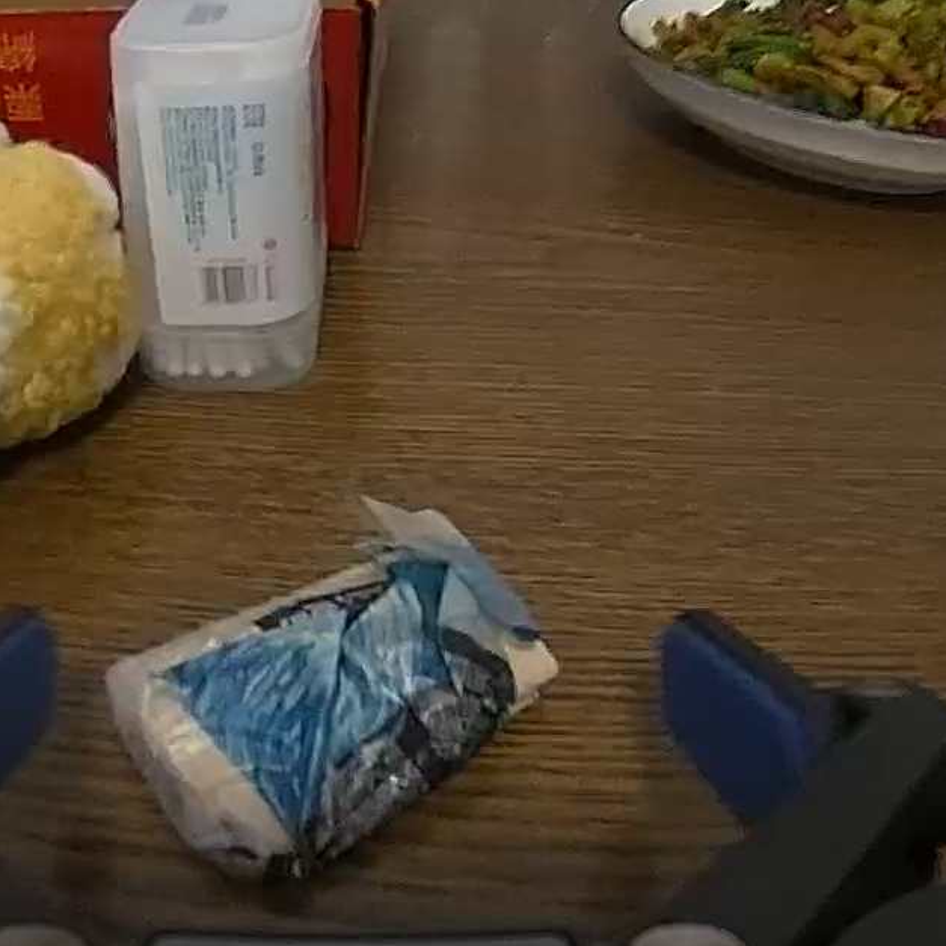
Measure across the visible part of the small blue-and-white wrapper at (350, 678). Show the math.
Real size ≈ 6.4 cm
Opposite edges: (162, 801), (501, 580)
Size in the image = √((501 − 162)² + (801 − 580)²) = 405 px
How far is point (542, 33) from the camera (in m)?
0.506
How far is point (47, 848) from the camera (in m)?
0.156
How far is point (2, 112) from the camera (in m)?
0.293
